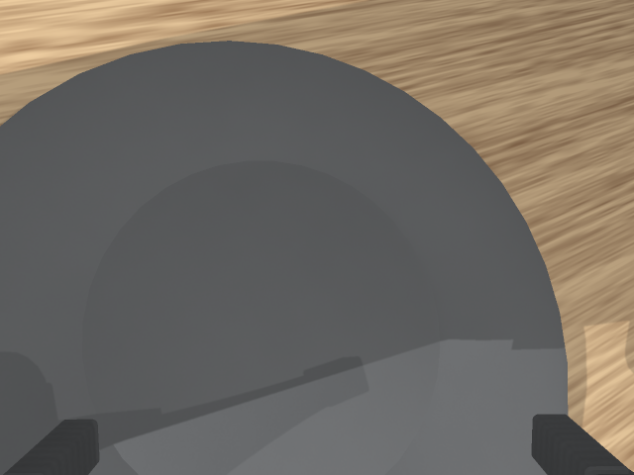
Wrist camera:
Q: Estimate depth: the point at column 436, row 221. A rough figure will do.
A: ~205 mm
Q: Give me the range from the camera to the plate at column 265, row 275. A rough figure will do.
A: ~181 mm
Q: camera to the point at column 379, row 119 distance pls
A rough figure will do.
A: ~209 mm
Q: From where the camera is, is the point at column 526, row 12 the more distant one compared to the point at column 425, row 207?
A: Yes
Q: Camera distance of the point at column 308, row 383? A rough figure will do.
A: ~172 mm
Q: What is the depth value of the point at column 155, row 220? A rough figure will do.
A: ~176 mm
